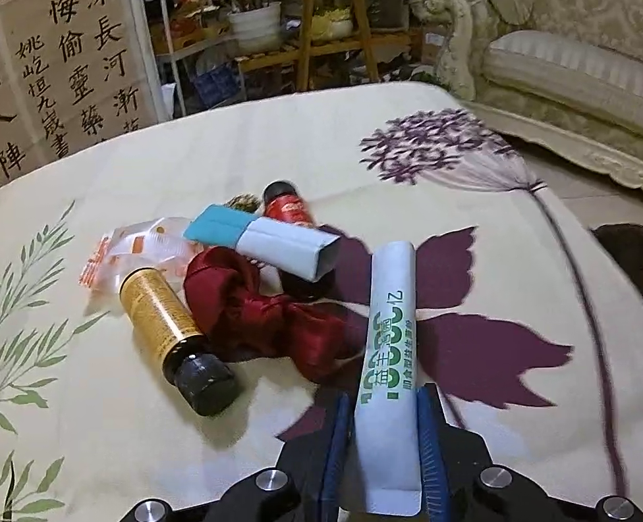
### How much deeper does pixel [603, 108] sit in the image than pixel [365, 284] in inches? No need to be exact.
35

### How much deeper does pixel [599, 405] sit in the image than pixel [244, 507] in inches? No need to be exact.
2

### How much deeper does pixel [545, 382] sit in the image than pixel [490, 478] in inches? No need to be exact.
2

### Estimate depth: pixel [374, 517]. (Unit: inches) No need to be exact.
4

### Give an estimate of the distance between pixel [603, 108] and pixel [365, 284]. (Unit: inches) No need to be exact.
54

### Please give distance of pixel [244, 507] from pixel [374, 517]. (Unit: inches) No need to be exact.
2

